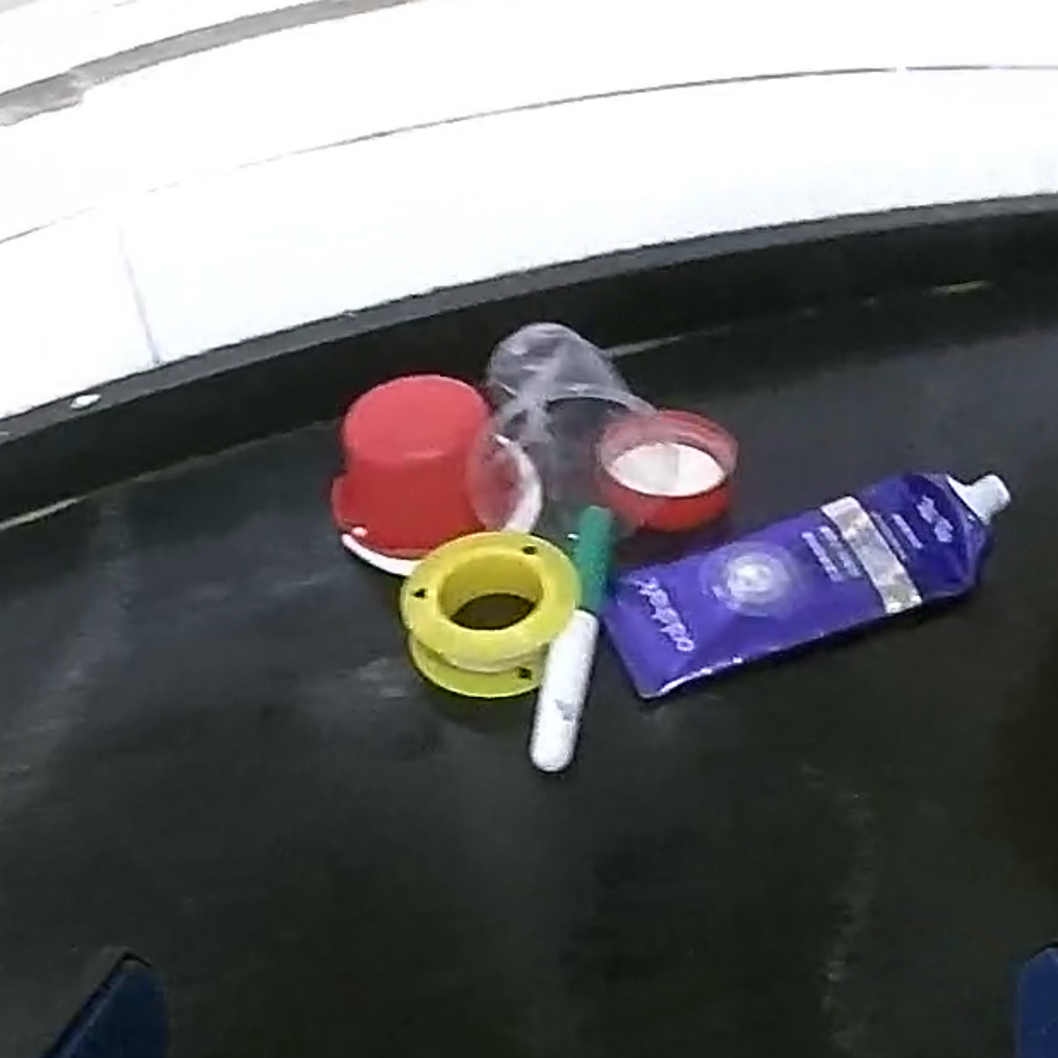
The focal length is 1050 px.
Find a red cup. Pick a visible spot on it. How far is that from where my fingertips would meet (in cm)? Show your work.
Where the fingertips would meet: at (577, 932), depth ≈ 13.1 cm
Red cup: at (401, 500), depth ≈ 35.2 cm
Forward = object depth - fingertip depth = 35.2 - 13.1 = 22.1 cm
Right of the fingertips ≈ -6.0 cm
Down from the fingertips ≈ -8.8 cm
Total distance = sqrt(forward^2 + right^2 + down^2) = sqrt(22.1^2 + (-6.0)^2 + (-8.8)^2) = 24.5 cm
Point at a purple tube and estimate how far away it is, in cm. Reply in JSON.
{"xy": [896, 546], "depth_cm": 34.9}
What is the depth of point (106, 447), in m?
0.394
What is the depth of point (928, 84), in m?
0.416
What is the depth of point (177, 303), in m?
0.381
